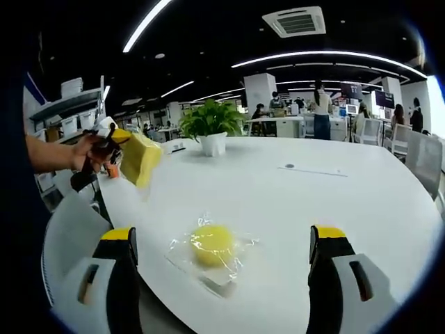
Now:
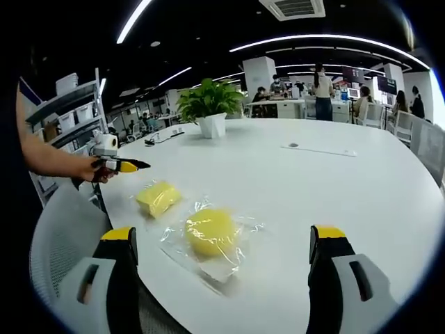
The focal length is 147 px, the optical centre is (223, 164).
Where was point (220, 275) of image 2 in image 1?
[221, 281]
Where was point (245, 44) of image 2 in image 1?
[247, 61]
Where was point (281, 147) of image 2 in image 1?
[278, 168]
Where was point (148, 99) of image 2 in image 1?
[149, 110]
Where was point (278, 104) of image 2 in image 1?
[277, 121]
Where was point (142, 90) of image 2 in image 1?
[144, 100]
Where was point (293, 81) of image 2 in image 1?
[293, 97]
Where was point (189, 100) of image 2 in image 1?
[192, 118]
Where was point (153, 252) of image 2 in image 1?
[159, 261]
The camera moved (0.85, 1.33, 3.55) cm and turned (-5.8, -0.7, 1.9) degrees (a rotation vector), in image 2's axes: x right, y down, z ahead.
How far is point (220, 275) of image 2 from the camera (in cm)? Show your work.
In image 1: (221, 281)
Lens distortion: too large to triangulate
Depth by eye: about 16.2 cm
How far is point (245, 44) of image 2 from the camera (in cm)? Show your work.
In image 1: (247, 61)
Lens distortion: too large to triangulate
Depth by eye: about 316.2 cm
